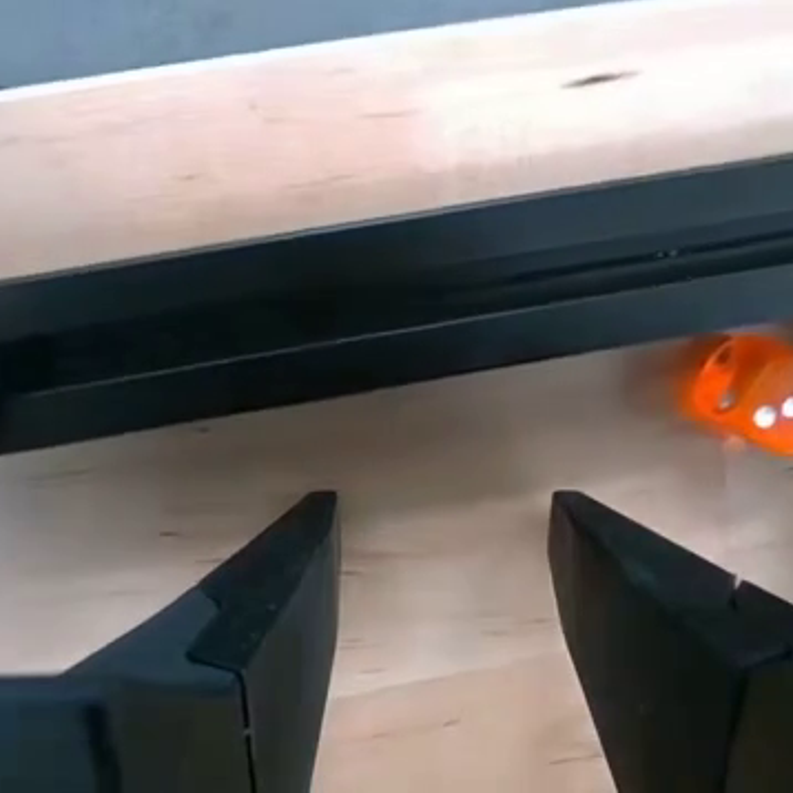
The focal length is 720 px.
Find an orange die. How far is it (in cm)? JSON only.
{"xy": [758, 393], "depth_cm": 9.6}
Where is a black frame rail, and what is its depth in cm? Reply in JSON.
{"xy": [506, 275], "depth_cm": 9.1}
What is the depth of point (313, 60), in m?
0.092
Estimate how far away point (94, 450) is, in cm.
9.8
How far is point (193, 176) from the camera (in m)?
0.093
